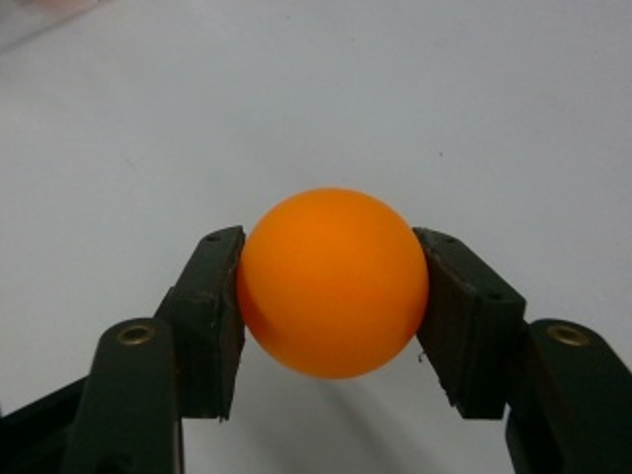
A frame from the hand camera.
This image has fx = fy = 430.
Operator: Depth reading at the surface at column 553, row 50?
Robot: 21.9 cm.
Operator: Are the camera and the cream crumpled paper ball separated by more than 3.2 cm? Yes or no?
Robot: No cream crumpled paper ball in view.
Operator: Point to the orange ball.
Robot: column 332, row 283
Operator: distance from camera to the surface at column 184, row 218?
Robot: 16.7 cm.
